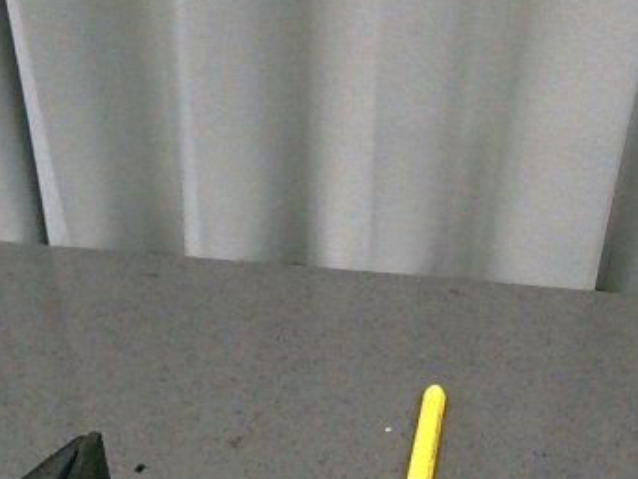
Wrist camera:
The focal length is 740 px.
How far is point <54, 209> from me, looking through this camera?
Looks like 698 millimetres.

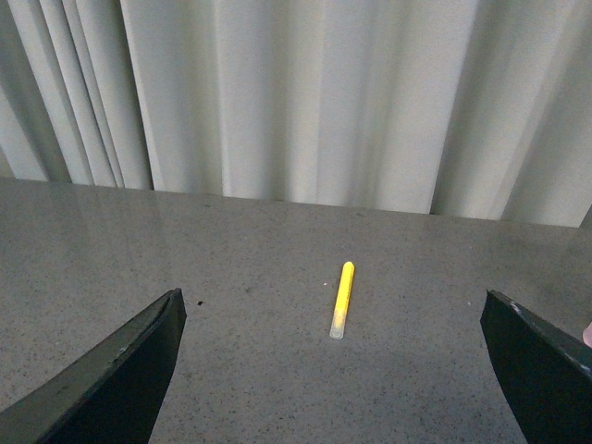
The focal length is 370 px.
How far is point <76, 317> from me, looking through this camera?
Looks like 436 millimetres.

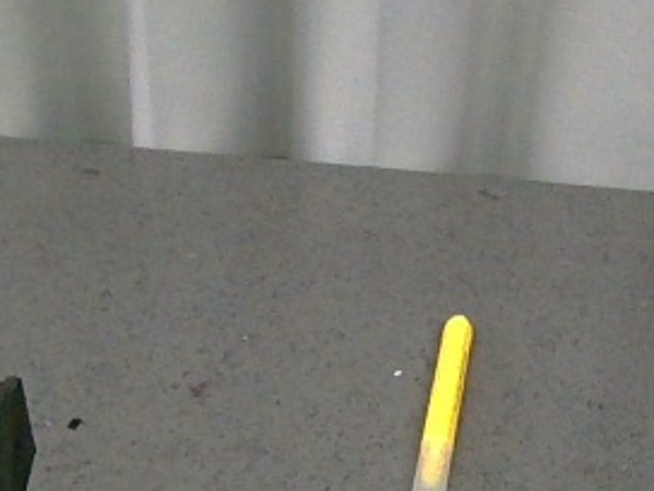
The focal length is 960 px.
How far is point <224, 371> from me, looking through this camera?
Looks like 505 millimetres.

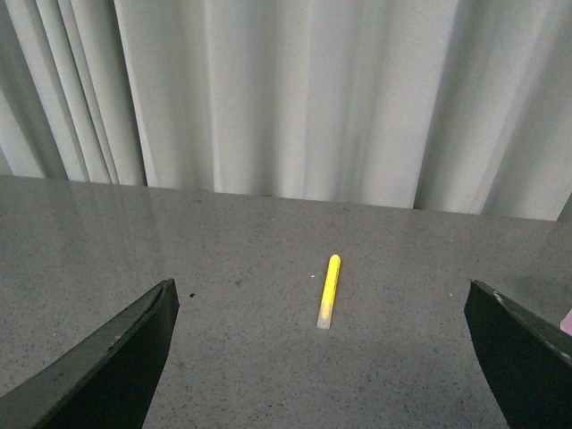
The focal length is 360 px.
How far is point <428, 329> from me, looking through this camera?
Looks like 429 millimetres.

